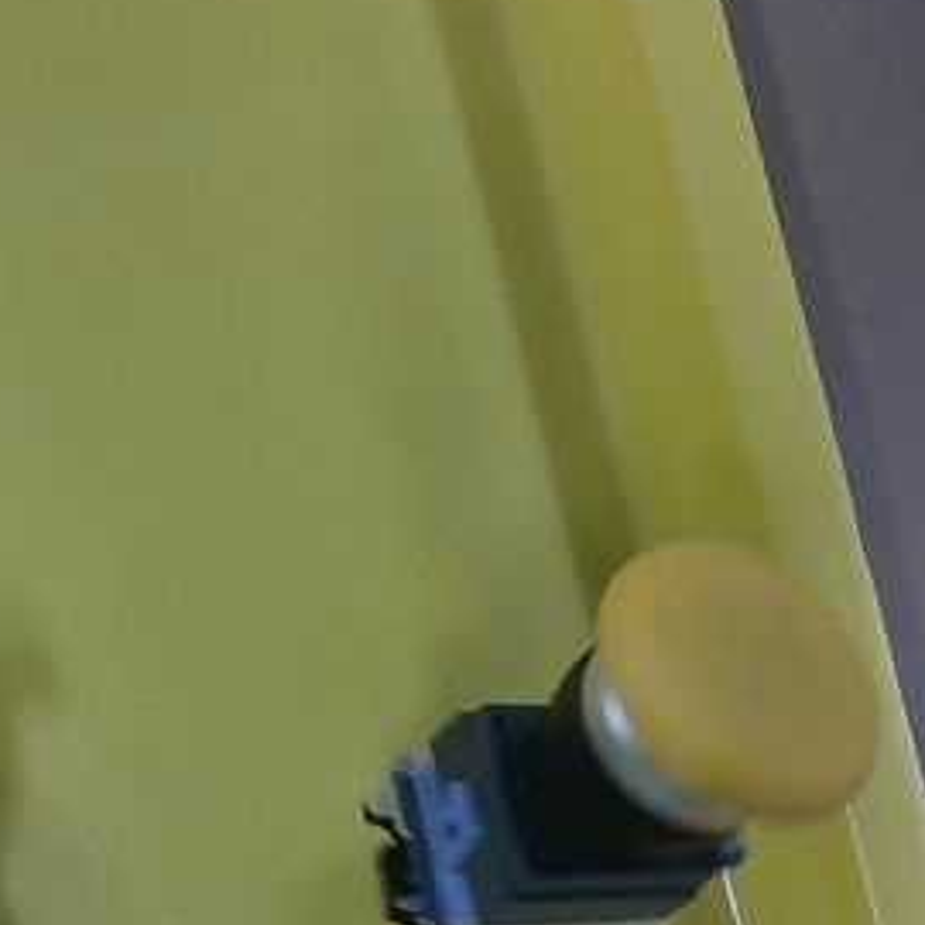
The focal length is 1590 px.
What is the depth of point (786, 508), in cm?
24.3
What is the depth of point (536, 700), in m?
0.266
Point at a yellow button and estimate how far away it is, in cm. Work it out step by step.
Pixel: (738, 680)
Edge pixels: (665, 545), (814, 816)
Size in the image = sqrt((814 - 665)**2 + (816 - 545)**2) = 309 px
Actual size ~ 3.9 cm
Depth = focal length * actual size / size in the image = 1590 * 3.9 / 309 = 20.1 cm
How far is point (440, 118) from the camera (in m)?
0.269
